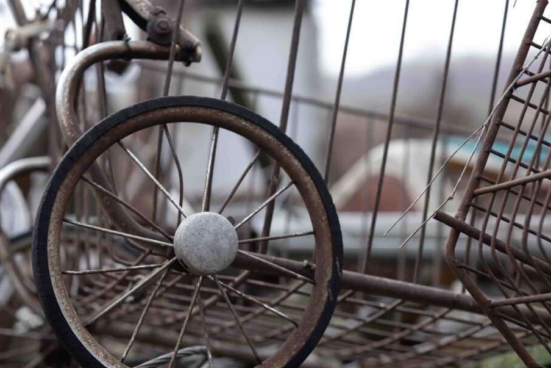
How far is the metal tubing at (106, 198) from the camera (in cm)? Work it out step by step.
Edges: (146, 40), (125, 232)
Physical size ≈ 17.0 cm
Apparent size = √((146 - 125)² + (232 - 40)²) = 193 px
Focal length ≈ 2120 px
Depth = focal length · physical size / apparent size = 2120 · 17.0 / 193 = 186.7 cm
